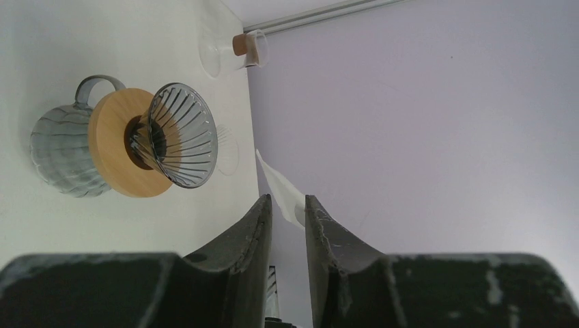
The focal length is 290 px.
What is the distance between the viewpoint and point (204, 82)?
2.115 ft

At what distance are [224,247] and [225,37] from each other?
783 mm

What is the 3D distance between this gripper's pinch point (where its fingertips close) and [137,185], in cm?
22.2

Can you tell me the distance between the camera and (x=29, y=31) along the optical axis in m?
0.319

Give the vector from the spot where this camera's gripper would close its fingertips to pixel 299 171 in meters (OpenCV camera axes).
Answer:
(0.027, 0.003, 0.733)

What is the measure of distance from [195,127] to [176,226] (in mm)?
237

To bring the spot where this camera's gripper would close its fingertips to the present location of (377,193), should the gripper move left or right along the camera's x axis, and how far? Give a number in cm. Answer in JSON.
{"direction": "right", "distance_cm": 24.2}

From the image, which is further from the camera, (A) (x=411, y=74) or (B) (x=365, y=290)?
(A) (x=411, y=74)

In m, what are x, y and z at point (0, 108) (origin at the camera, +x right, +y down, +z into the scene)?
(-0.287, -0.055, 0.287)

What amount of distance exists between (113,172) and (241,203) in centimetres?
48.1

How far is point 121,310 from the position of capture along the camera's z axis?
3.0cm

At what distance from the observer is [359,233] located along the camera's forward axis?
0.833 meters

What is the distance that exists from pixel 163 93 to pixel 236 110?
1.654 feet

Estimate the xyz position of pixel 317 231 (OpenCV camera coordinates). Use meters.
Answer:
(0.008, 0.021, 0.094)

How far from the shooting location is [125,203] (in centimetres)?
41.5

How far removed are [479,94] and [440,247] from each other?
16.05 inches

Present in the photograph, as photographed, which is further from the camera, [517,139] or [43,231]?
[517,139]

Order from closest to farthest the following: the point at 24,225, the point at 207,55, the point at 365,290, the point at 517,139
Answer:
the point at 365,290 → the point at 24,225 → the point at 207,55 → the point at 517,139

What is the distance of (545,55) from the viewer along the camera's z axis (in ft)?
2.281

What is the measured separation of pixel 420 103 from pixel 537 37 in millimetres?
296

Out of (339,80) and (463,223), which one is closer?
(463,223)

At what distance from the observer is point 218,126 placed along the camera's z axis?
68.5 centimetres

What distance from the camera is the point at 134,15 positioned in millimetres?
467

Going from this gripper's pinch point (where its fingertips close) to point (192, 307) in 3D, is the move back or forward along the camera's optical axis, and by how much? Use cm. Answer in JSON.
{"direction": "back", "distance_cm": 11.0}

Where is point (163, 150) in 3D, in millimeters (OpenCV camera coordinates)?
(-150, -17, 344)

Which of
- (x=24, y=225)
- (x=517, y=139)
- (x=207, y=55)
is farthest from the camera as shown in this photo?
(x=517, y=139)

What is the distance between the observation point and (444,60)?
761mm
